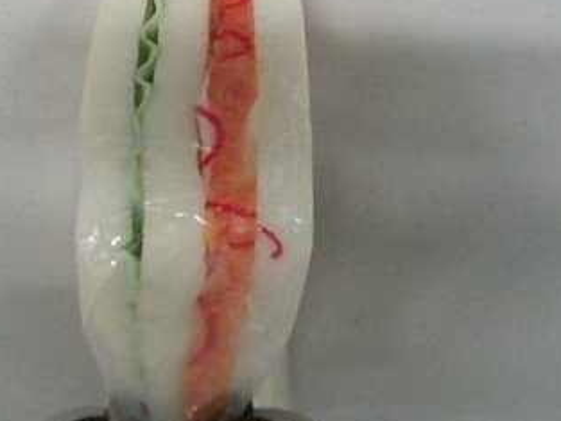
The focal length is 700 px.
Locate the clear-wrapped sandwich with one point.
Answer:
(198,235)

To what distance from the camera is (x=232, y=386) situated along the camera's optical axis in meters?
0.130

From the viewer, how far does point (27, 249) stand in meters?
0.209

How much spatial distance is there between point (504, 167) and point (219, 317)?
0.367 feet

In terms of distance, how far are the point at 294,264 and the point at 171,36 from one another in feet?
0.201

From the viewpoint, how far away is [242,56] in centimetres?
15.6

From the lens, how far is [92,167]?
14.5 centimetres

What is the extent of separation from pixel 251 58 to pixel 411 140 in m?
0.065

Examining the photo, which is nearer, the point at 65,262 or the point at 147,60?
the point at 147,60

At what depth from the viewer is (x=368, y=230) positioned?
8.35 inches

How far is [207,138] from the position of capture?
0.147 m

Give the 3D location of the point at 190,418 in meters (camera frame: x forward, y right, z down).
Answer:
(0.126, -0.016, 0.037)

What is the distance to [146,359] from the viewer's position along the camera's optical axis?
13.0 centimetres

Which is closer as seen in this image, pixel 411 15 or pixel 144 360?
pixel 144 360

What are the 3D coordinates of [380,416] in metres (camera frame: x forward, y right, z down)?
(0.239, 0.033, 0.068)

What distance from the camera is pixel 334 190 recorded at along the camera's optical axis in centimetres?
20.7

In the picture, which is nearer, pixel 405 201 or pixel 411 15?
pixel 411 15

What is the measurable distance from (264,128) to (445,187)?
0.261 feet
